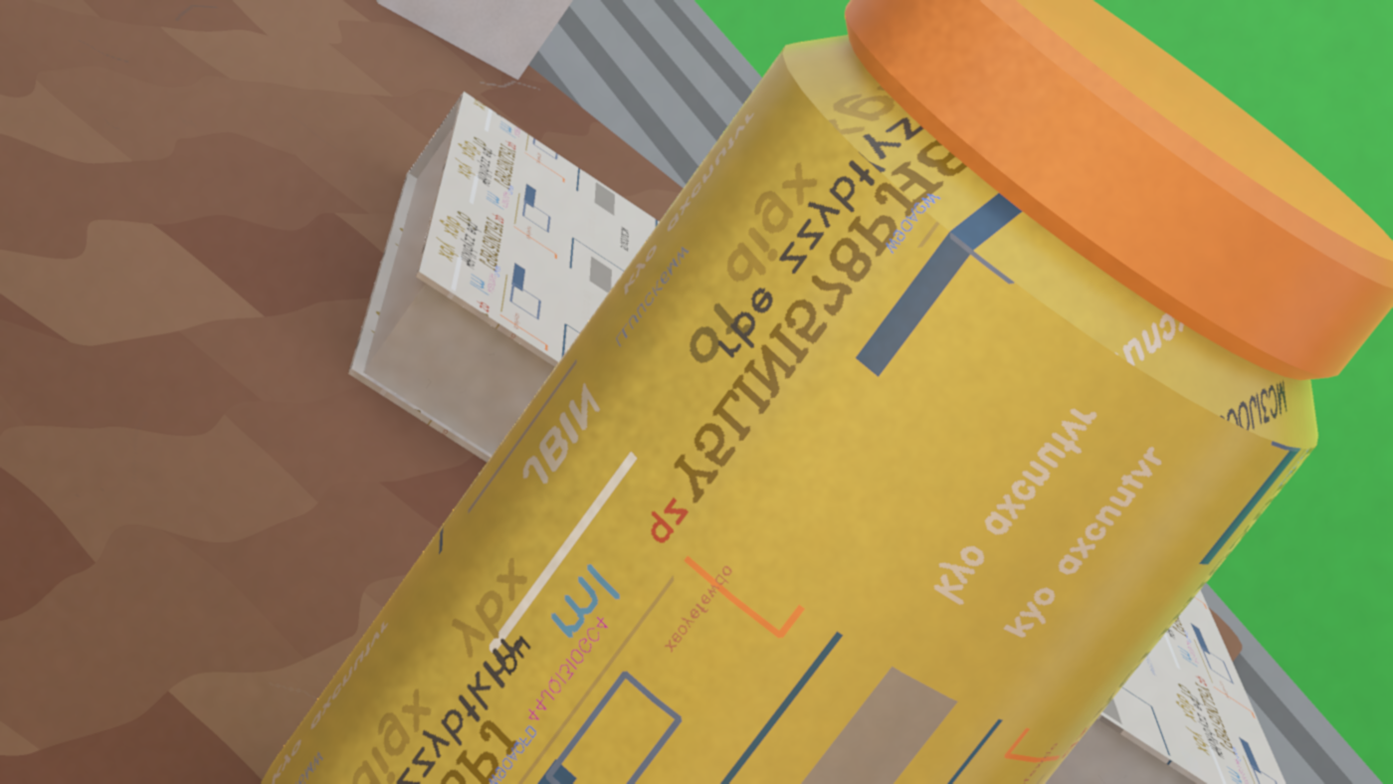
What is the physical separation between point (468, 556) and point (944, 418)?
5.6cm

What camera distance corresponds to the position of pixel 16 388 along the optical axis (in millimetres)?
403

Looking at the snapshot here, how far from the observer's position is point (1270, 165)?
308 mm

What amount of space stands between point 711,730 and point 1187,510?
0.05 meters

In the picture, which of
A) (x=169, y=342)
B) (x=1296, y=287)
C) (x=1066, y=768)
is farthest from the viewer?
(x=1066, y=768)

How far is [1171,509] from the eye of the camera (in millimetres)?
298

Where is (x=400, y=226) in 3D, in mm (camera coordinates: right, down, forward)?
(-54, -30, 567)

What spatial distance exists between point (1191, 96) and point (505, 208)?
0.24 meters

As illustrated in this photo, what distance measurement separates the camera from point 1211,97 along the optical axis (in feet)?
1.09

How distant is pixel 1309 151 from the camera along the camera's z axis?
351.5 cm

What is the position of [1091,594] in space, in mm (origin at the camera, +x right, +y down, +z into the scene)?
(38, 20, 300)

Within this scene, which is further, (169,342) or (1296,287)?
(169,342)

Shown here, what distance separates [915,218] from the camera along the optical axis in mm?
290

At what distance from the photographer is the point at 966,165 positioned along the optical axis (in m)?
0.29

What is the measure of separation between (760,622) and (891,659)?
1.3 cm

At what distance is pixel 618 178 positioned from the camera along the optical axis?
709 millimetres

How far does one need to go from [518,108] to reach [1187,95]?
1.315 ft

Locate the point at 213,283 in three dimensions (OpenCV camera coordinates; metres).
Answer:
(-0.076, -0.017, 0.483)

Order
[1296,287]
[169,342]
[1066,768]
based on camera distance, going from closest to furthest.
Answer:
[1296,287], [169,342], [1066,768]

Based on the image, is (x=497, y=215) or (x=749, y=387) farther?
(x=497, y=215)

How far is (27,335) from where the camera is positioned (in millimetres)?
420

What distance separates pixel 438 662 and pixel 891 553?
0.05 metres
